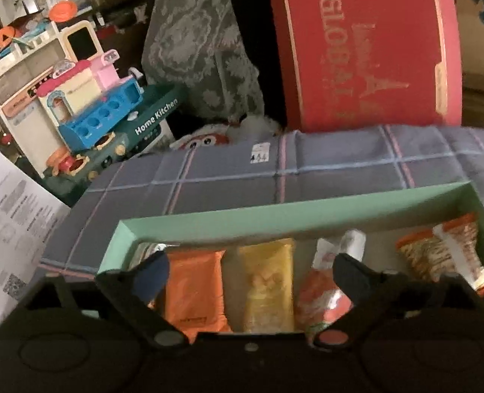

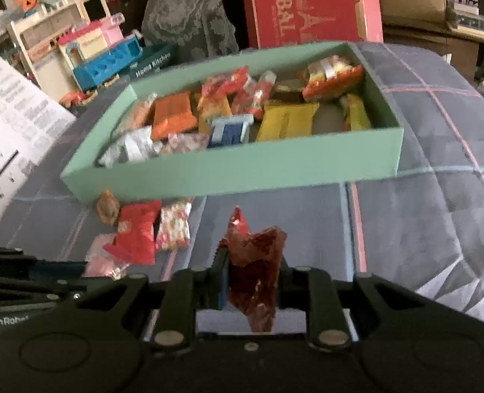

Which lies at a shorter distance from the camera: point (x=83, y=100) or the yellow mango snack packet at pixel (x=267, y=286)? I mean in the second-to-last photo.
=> yellow mango snack packet at pixel (x=267, y=286)
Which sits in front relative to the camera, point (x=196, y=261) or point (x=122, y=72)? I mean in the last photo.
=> point (x=196, y=261)
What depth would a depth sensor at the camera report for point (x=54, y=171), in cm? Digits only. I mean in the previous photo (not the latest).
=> 69.5
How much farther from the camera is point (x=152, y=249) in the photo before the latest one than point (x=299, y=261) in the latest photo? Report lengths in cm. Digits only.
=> 7.6
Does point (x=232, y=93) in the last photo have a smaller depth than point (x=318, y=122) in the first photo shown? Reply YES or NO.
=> YES.
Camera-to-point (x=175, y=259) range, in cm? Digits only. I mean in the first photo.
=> 28.9
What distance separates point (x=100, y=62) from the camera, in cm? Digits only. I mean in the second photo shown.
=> 84.6
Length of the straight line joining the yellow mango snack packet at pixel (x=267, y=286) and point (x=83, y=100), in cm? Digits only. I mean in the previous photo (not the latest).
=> 81.2
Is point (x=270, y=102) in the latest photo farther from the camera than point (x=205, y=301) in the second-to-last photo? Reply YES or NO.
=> YES.
